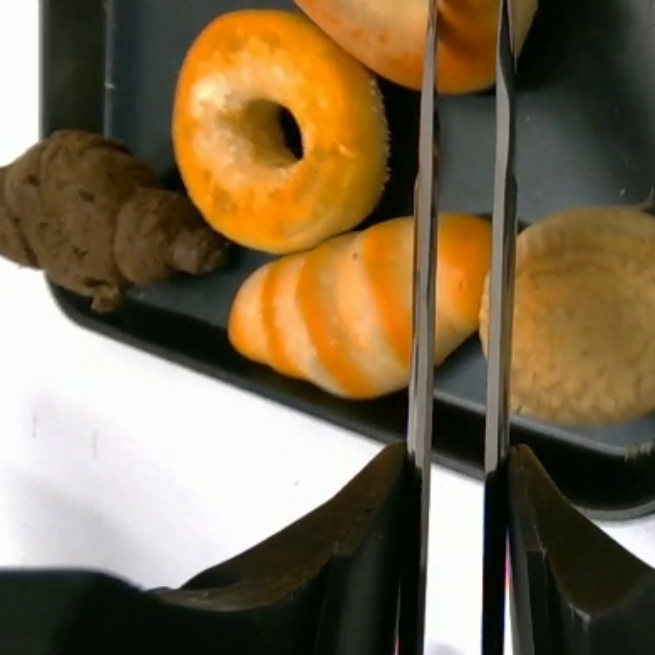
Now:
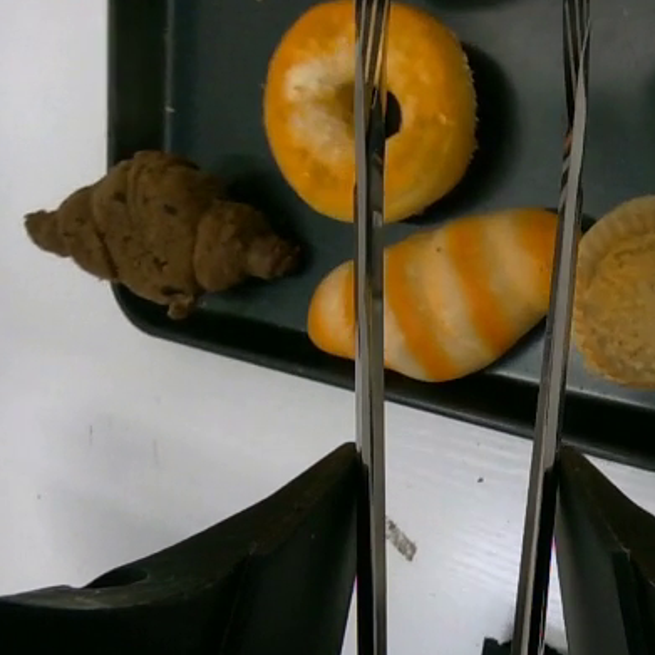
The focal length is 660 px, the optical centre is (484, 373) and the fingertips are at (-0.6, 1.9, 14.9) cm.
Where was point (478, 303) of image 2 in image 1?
[393, 318]
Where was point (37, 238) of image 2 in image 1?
out of view
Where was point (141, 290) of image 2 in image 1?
[62, 280]
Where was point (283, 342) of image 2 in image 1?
[212, 343]
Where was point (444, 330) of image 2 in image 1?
[359, 345]
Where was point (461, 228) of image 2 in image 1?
[378, 233]
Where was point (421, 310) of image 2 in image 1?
[333, 322]
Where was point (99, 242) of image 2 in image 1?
[14, 227]
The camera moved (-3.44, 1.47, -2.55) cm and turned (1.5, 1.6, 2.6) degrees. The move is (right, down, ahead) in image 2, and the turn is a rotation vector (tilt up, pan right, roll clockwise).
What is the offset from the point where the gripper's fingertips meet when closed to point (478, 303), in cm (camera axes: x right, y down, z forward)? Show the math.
In image 1: (393, 318)
Lens distortion: small
With the camera's turn undone = (393, 318) rotated by (-1.5, -1.6, -2.6) degrees = (372, 340)
Parallax in x = 372 − 478 = -106 px
Pixels from centre = 372 − 484 = -112 px
Depth = (focal length × move right − pixels from centre × move ahead) ÷ parallax = (660 × (-3.44) − (-112) × (-2.55)) ÷ (-106) = (-2270.4 − 285.6) ÷ (-106) = -2556 ÷ (-106) = 24.1 cm
Right of the camera = (x − centre x) × depth ÷ focal length = (478 − 484) × 24.1 ÷ 660 = -0.2 cm
Down from the camera = (y − centre y) × depth ÷ focal length = (303 − 373) × 24.1 ÷ 660 = -2.6 cm
From the fingertips = (right, down, depth) − fingertips = (-0.2, -2.6, 24.1) − (-0.6, 1.9, 14.9) = (0.4, -4.5, 9.2) cm
If I closed now, would that point be between the fingertips? no
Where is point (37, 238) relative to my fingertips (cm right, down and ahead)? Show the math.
In image 1: out of view, so can't triangulate
Estimated depth ≈ 30.4 cm
Right of the camera ≈ -20.9 cm
Down from the camera ≈ -6.3 cm
From the fingertips = (right, down, depth) − fingertips = (-20.9, -6.3, 30.4) − (-0.6, 1.9, 14.9) = (-20.3, -8.2, 15.5) cm
If I closed now, would that point be between the fingertips? no
